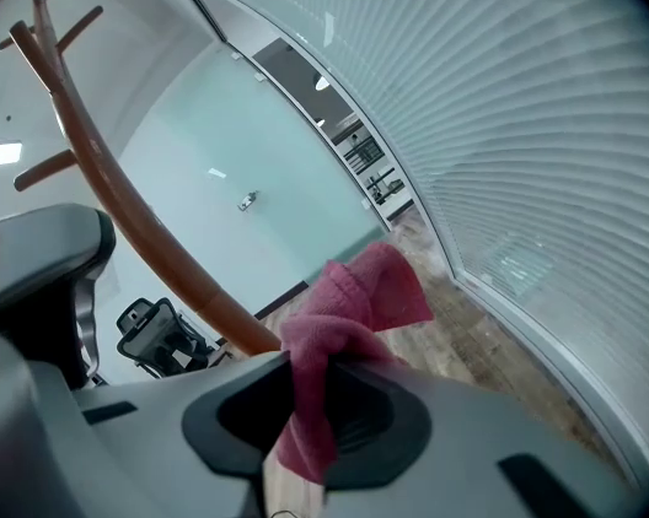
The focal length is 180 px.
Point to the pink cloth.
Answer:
[346, 318]

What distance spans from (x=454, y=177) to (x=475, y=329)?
1.544 ft

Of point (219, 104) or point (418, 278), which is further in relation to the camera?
point (219, 104)

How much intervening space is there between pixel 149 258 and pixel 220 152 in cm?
143.7

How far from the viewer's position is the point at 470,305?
56.7 centimetres

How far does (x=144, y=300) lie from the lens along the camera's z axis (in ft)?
2.605

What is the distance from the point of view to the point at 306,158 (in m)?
1.206

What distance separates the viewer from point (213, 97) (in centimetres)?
97.0

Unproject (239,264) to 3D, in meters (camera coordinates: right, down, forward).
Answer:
(-0.705, 0.046, 1.440)

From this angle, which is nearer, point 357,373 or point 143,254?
point 357,373

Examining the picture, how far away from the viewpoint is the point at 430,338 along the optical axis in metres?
0.582

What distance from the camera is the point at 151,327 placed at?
0.791 m

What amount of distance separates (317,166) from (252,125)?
55.6cm

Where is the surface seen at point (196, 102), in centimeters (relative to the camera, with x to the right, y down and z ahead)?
(-94.8, -119.8, 96.2)

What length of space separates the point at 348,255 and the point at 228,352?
4.751 ft

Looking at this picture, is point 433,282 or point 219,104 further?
point 219,104

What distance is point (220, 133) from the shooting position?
1077 millimetres

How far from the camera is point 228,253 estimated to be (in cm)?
139.9
